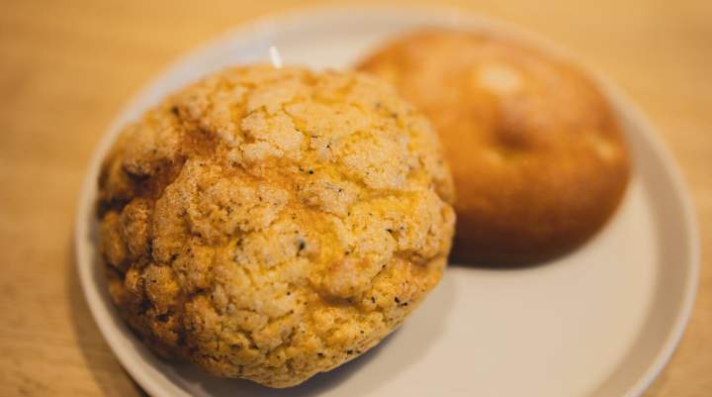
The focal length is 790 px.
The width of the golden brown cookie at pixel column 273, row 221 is 10.0 centimeters.
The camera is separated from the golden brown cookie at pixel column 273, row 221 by 21.3 centimeters.
